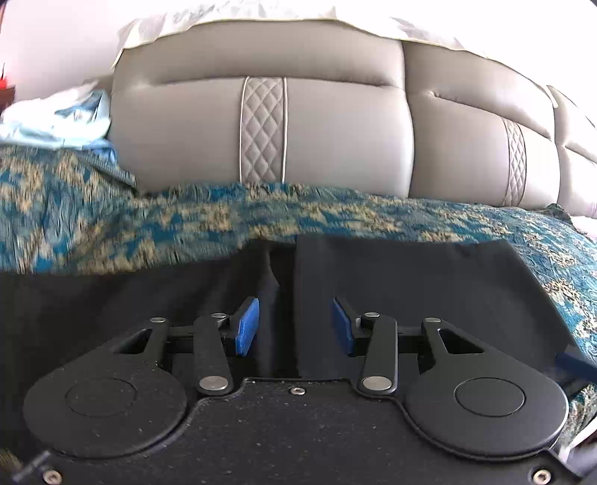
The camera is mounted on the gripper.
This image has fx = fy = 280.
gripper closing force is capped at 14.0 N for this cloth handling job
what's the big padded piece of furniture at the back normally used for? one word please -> sitting
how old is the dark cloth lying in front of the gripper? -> there's no way to tell its age from this photo.
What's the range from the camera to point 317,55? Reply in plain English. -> About 51.1 centimeters from the camera.
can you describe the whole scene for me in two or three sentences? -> a grey padded sofa with quilted strips sits against a pale wall, with a blue and tan patterned fabric spread in front of it. a dark cloth lies over the patterned fabric, and some light blue and white cloth is bunched up on the left. a black two-fingered gripper with blue pads fills the bottom of the view.
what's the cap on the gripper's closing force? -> 14.0 N
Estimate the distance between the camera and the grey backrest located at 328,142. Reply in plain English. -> 52.6 centimeters from the camera.
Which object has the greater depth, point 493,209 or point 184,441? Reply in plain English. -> The farther one is point 493,209.
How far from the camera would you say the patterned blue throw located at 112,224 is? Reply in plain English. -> The depth is 37.9 centimeters.
